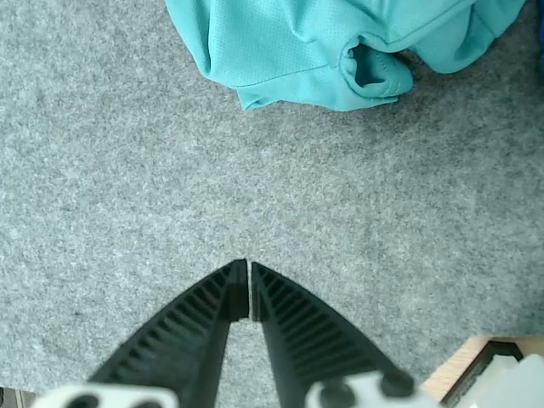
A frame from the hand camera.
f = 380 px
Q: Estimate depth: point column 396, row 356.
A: 225 mm
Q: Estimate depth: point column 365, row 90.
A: 173 mm
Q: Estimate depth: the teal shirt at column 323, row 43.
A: 171 mm
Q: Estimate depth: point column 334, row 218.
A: 221 mm
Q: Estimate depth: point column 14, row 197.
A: 288 mm
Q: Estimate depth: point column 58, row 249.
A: 284 mm
